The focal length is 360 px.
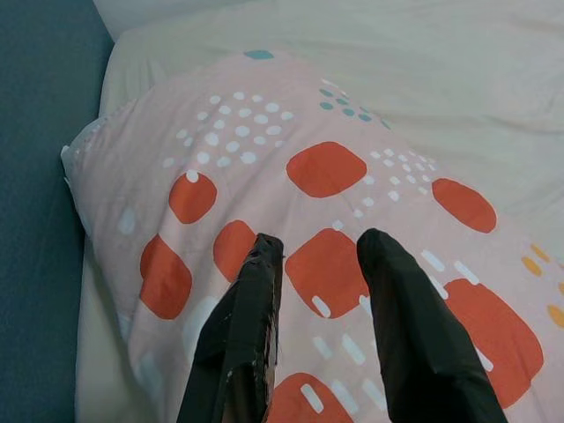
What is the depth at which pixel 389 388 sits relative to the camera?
2.96 inches

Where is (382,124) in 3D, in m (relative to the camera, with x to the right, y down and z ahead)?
(0.099, -0.086, 0.358)

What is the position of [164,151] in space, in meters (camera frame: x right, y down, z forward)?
(-0.121, -0.060, 0.363)

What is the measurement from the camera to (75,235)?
48.8 centimetres

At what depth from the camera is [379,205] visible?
0.274 metres

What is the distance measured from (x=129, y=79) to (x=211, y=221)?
0.536m

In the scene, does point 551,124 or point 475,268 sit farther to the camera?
point 551,124

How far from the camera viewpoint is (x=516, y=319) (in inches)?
8.88

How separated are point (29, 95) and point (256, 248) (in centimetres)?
50.7

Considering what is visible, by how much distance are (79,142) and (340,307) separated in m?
0.407

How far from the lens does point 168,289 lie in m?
0.287

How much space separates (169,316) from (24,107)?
358mm

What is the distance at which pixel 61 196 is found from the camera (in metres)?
0.479

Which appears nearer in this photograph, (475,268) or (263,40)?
(475,268)

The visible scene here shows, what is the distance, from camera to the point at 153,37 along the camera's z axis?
2.583 feet

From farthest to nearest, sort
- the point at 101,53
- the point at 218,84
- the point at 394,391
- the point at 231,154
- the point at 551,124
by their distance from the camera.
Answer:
the point at 101,53 > the point at 551,124 > the point at 218,84 > the point at 231,154 > the point at 394,391

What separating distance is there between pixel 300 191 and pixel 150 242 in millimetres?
140

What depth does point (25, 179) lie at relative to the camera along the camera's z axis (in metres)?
0.421

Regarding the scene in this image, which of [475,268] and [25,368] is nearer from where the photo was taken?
[475,268]

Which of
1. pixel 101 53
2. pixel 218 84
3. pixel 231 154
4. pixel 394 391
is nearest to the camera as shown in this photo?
pixel 394 391

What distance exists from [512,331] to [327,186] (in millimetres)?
159

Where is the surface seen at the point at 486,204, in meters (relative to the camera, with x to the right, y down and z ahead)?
(0.169, -0.006, 0.295)

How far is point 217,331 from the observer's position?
7.0 centimetres
